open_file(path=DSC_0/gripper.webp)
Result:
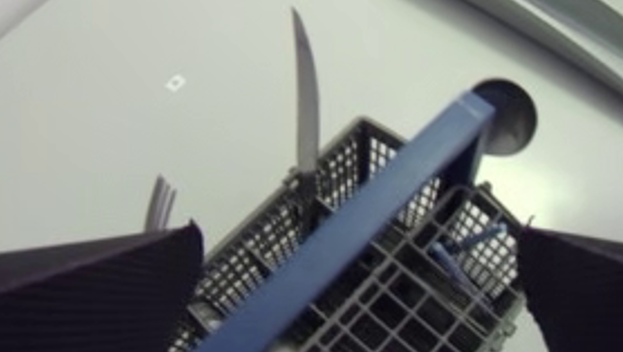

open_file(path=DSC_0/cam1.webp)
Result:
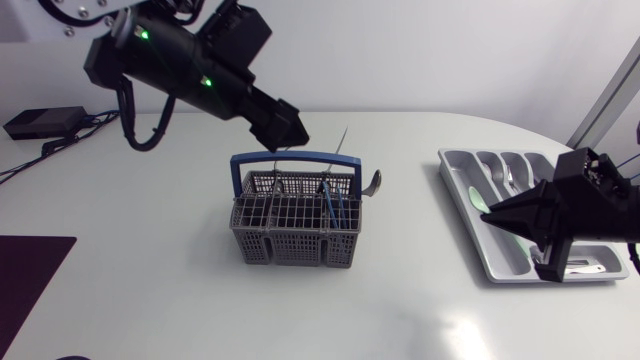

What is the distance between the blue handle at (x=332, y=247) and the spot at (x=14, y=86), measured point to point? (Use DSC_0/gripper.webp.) 50.4 centimetres
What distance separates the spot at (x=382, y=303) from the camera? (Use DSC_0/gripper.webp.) 26.4 centimetres
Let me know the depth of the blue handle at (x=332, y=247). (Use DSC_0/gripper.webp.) 17.3 centimetres
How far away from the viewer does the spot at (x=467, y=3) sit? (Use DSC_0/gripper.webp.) 51.7 centimetres
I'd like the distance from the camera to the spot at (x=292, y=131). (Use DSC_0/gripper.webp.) 45.7 centimetres
